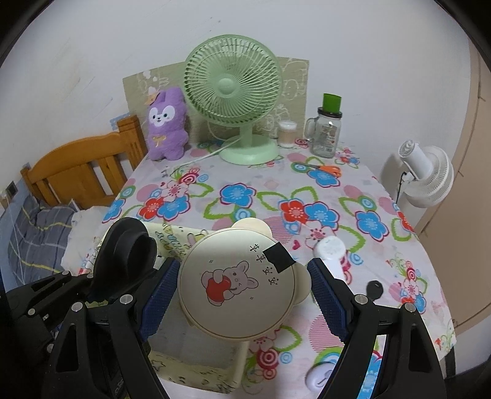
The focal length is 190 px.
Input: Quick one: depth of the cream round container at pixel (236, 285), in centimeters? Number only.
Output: 10.6
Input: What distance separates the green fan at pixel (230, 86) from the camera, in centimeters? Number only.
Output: 30.9
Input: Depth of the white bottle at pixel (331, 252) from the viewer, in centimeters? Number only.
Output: 26.2
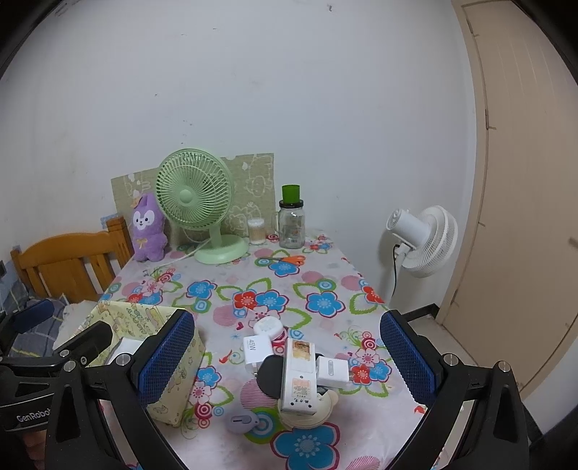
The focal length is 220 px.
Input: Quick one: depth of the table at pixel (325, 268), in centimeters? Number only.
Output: 57.9
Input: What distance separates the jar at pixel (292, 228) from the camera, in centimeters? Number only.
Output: 65.8
